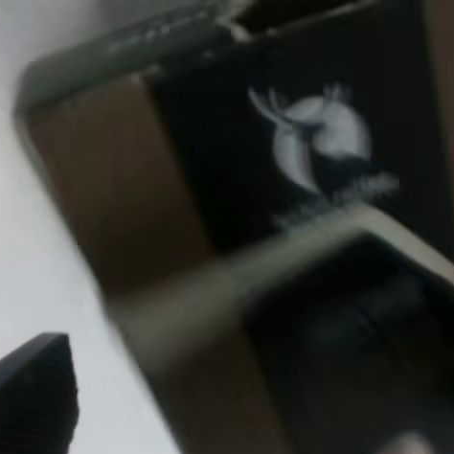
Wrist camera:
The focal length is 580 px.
1. does the box @ x=302, y=192 fall within 3.8 inches of gripper tips
Yes
